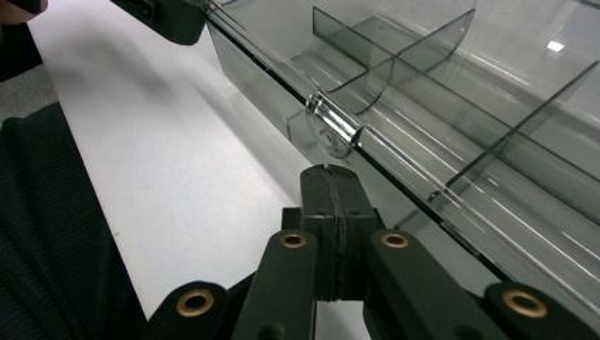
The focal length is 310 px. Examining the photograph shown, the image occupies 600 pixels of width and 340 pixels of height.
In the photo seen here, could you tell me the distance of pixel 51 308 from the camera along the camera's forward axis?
219 mm

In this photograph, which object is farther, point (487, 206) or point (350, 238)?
point (487, 206)

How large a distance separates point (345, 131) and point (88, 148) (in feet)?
0.463

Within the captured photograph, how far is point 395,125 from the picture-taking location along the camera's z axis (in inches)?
5.90

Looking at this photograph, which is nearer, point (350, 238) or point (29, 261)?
point (350, 238)

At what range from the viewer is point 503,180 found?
12.6cm

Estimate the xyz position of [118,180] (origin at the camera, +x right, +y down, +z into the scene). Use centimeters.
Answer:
(-8.6, 0.5, 14.5)

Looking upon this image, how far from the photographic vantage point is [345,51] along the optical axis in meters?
0.176

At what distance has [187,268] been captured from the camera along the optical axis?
0.386 feet

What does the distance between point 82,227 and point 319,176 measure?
23.8 cm

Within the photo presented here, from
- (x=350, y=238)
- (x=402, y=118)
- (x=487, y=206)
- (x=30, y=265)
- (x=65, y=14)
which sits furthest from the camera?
(x=65, y=14)

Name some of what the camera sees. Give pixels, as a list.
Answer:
- small clear latch [330, 128]

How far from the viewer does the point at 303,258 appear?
0.203 ft

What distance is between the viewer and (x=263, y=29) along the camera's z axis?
0.529 feet

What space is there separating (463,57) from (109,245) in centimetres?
28.5

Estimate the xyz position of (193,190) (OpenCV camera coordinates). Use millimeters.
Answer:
(-48, 9, 138)

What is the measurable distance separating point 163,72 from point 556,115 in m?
0.215

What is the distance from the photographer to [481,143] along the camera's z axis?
14.0 centimetres
